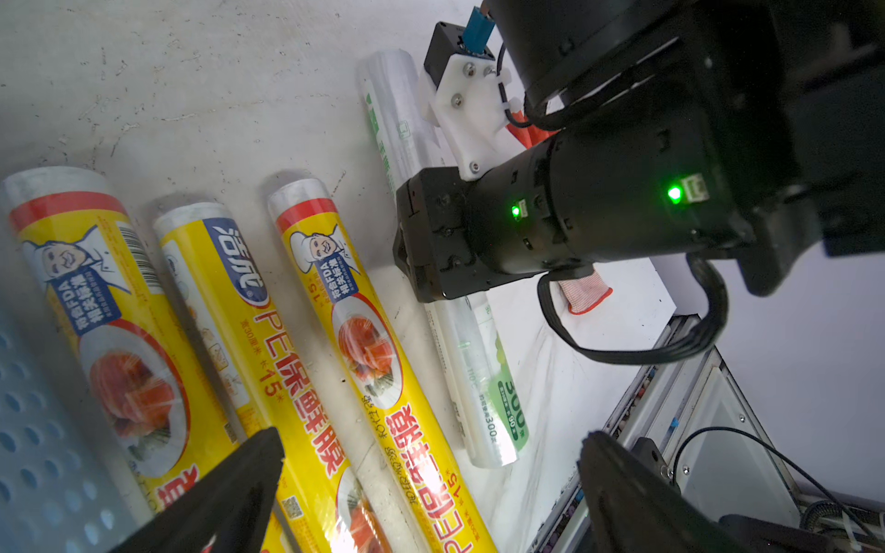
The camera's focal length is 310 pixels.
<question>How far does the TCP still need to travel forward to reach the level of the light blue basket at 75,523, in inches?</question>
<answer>0.3 in</answer>
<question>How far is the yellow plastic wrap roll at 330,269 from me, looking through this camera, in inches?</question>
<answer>7.6 in</answer>
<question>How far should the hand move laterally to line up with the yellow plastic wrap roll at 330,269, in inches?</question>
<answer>2.6 in left</answer>
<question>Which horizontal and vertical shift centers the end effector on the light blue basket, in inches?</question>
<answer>5.8 in left, then 2.2 in down</answer>
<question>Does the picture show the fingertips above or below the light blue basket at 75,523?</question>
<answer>above</answer>
